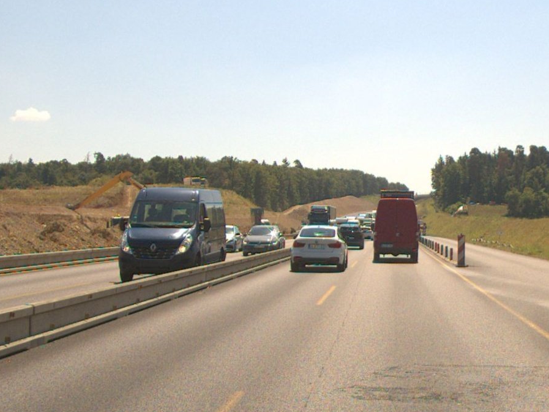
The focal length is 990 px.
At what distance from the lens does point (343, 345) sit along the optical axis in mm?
12701

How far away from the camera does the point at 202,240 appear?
27181 mm

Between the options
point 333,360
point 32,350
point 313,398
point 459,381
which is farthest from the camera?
point 32,350

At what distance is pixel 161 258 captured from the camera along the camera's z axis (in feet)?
87.5

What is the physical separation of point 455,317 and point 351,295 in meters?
5.29

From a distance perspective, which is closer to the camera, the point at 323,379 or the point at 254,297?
the point at 323,379

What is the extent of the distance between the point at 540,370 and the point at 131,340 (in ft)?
18.2

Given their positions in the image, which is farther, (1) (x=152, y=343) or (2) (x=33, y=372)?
(1) (x=152, y=343)

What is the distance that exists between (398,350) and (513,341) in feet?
6.22

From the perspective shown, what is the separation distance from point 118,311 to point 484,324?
5865 millimetres

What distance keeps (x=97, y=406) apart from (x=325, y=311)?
9589 millimetres

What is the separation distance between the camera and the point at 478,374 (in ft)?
33.9

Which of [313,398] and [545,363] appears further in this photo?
[545,363]

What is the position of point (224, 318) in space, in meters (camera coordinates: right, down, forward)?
(-0.80, 1.76, 16.39)

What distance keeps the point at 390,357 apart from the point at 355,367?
3.44ft

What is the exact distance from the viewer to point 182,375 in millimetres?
10263

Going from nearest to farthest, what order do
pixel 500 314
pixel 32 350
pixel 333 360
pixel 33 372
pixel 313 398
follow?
pixel 313 398 → pixel 33 372 → pixel 333 360 → pixel 32 350 → pixel 500 314

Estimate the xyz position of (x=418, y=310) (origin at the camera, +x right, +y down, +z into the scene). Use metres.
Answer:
(2.63, 1.83, 17.89)

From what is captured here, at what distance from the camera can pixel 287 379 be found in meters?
9.93

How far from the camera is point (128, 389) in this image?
9450mm

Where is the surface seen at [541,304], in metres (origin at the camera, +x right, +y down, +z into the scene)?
(5.36, 1.89, 19.38)

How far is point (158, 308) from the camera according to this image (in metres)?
18.5

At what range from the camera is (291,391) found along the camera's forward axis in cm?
910
